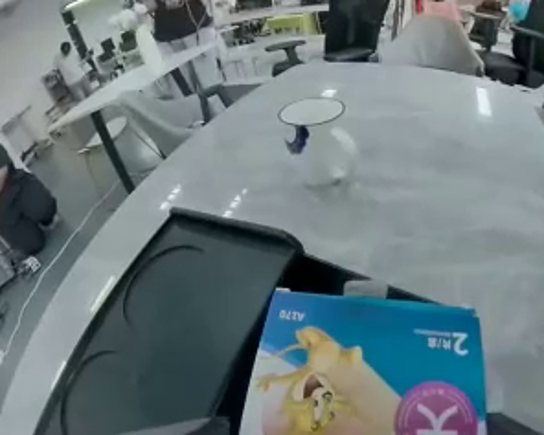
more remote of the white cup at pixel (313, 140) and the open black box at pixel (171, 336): the white cup
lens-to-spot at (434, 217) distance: 288mm
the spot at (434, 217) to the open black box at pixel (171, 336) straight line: 293mm
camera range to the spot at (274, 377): 87mm
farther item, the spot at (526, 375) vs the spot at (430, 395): the spot at (526, 375)
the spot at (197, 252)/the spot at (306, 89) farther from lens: the spot at (306, 89)
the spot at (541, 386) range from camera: 126mm
